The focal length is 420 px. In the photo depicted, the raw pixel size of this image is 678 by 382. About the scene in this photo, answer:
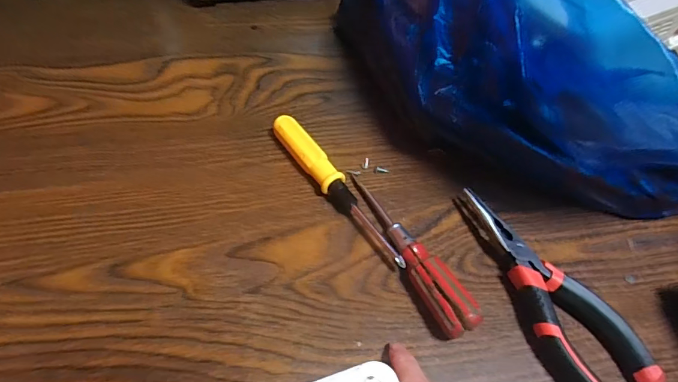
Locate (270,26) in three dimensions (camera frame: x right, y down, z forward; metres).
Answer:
(-0.072, -0.174, 0.442)

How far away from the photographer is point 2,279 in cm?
27.2

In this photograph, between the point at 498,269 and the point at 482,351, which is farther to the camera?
the point at 498,269

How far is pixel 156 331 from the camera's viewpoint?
25.9cm

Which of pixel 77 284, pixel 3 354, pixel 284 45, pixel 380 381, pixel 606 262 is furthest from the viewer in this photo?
pixel 284 45

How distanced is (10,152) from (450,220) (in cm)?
35.3

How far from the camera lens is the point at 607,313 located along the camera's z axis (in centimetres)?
26.5

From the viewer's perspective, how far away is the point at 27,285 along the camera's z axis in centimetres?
27.1

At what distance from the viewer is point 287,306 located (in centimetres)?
27.1

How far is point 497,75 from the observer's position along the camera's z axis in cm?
28.1

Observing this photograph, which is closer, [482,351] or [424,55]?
[482,351]

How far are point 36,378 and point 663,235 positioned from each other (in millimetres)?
438

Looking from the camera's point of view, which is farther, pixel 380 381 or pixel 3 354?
pixel 3 354

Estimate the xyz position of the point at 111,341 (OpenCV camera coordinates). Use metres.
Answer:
(-0.139, 0.092, 0.255)

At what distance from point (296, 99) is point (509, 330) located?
0.253 metres

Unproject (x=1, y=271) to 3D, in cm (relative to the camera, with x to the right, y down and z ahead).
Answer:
(-22.3, 5.3, 27.5)

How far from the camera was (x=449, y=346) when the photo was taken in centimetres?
26.1

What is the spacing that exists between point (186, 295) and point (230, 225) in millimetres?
58

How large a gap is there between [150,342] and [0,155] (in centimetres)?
21.0

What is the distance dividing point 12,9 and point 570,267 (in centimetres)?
60.6

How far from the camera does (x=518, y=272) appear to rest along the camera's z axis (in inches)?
10.89

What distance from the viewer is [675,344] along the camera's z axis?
0.269 meters

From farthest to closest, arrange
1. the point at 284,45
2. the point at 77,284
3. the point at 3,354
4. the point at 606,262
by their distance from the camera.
the point at 284,45 > the point at 606,262 > the point at 77,284 > the point at 3,354
